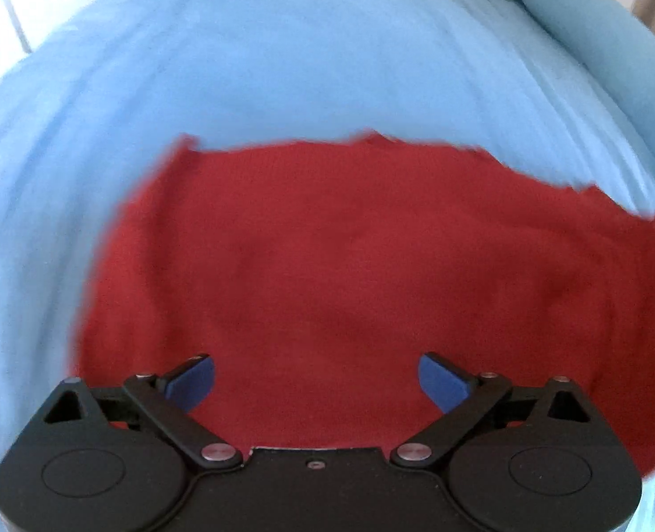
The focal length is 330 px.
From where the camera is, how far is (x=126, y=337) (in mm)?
162

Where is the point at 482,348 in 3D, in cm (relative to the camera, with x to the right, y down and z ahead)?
(9.1, 4.8, 17.5)

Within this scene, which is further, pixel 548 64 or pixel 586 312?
pixel 548 64

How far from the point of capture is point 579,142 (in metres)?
0.289

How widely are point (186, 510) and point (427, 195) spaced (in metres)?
0.222

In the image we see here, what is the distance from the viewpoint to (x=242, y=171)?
0.735 feet

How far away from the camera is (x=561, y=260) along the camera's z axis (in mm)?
204

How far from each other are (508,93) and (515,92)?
1.6 cm

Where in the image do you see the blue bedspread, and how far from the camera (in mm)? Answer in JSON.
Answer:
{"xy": [275, 62], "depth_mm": 307}

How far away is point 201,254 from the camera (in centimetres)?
18.8

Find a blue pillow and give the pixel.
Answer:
(609, 49)

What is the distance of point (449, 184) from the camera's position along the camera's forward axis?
227 mm

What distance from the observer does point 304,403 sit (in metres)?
0.154

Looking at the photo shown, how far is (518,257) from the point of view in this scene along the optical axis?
200 mm

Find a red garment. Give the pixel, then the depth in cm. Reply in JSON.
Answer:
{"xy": [342, 262], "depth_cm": 19.1}

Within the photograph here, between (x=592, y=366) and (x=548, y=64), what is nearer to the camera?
(x=592, y=366)

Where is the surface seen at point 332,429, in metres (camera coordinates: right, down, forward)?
(0.003, 0.081, 0.150)

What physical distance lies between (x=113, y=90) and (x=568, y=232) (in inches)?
19.02

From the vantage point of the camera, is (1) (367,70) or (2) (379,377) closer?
(2) (379,377)

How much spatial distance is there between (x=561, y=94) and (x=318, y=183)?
0.418 meters
